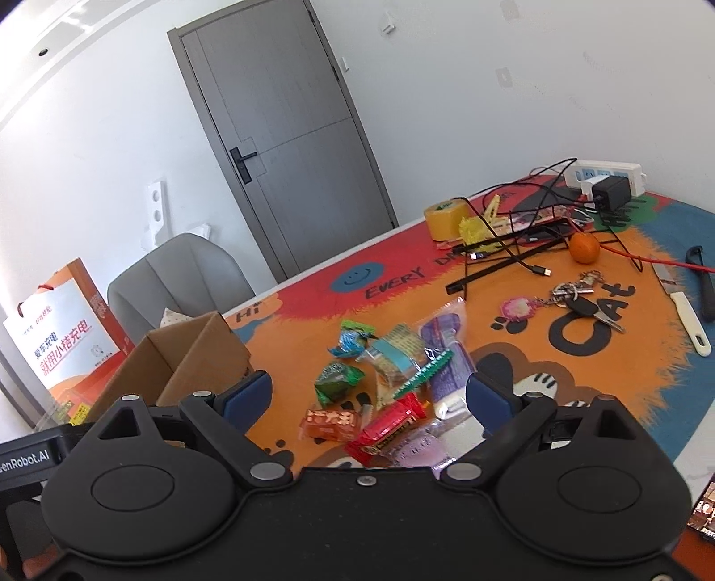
Prompt: Can you estimate how far the tape roll located at (442, 219) is from the open cardboard box located at (187, 357)? Measure in mm.
Response: 433 millimeters.

Prompt: Of the tape roll and the orange fruit, which has the smaller depth?
Response: The orange fruit.

Prompt: What's the distance from my viewpoint to the blue-green packet located at (351, 342)? Measure in mm.
Response: 369 millimeters.

Prompt: How far from the power strip located at (603, 177) is the blue-green packet located at (351, 342)? Measure in mm.
Response: 496 millimeters.

Prompt: Where along the depth axis is the green packet located at (338, 380), counting from the camera? Measure in mm.
Response: 309 millimeters.

Prompt: How far from the camera would you say the orange packet located at (330, 423) is? Measure in mm.
Response: 274 millimeters.

Prompt: The red packet located at (389, 429) vs the open cardboard box, which is nearer the lens?
Response: The red packet.

Prompt: Not the pixel distance, the real one: how far is the red packet located at (389, 429) from the orange packet located at (330, 423)? Measure in mm.
Response: 60 millimeters.

